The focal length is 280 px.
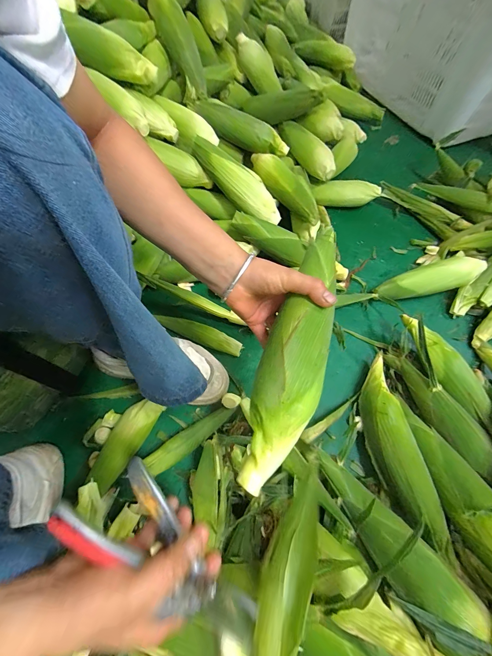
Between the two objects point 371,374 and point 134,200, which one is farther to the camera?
point 371,374

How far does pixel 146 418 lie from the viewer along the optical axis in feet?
1.539

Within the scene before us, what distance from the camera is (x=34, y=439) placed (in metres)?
0.452

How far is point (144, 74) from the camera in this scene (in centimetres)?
56.1

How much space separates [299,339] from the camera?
0.957 ft

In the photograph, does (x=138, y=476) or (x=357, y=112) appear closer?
(x=138, y=476)

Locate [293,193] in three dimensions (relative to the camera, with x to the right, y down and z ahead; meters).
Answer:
(0.103, -0.293, 0.615)

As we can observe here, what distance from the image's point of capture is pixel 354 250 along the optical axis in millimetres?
687

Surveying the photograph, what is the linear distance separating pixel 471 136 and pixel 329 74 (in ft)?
1.686

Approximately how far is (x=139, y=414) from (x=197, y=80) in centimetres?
72.0

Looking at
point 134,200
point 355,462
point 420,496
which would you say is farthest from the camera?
point 355,462

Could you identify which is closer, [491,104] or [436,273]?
[436,273]

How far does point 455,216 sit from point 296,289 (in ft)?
2.188

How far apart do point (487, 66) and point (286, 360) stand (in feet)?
3.100

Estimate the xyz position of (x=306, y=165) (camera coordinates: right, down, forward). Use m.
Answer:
(0.151, -0.409, 0.709)

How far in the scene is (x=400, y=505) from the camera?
399mm

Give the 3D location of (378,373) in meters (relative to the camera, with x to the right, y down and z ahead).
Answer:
(0.242, 0.083, 0.515)

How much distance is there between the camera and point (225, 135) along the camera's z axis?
2.209 feet

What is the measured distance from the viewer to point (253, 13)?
92.0 centimetres

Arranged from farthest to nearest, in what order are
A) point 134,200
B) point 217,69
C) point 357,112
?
1. point 357,112
2. point 217,69
3. point 134,200

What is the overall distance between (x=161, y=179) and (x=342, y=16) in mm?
1391

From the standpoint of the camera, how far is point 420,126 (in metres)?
0.958

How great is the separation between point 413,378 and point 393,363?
0.147ft
